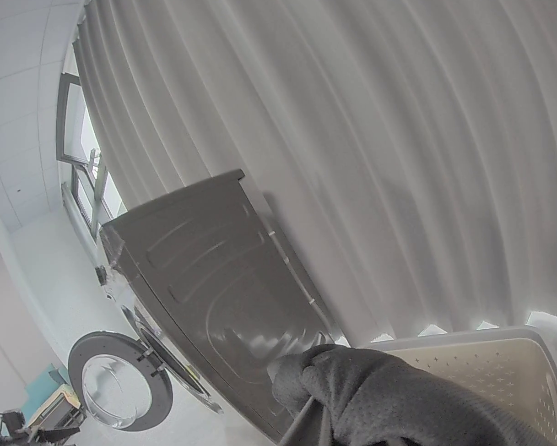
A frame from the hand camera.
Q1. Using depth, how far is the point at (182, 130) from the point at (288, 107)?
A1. Approx. 597 millimeters.

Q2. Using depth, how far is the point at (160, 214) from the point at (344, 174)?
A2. Approx. 507 millimeters.

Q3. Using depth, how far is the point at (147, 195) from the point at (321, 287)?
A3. Approx. 1156 millimeters.

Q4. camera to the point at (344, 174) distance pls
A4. Approx. 703 millimeters.

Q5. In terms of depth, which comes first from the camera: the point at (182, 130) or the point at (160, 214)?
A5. The point at (160, 214).

